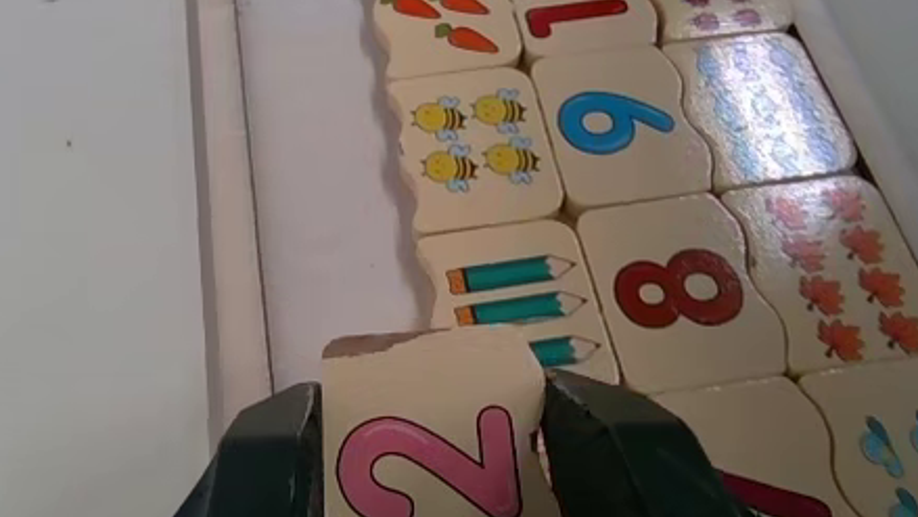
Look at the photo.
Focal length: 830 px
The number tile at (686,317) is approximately 1.0 in in width.
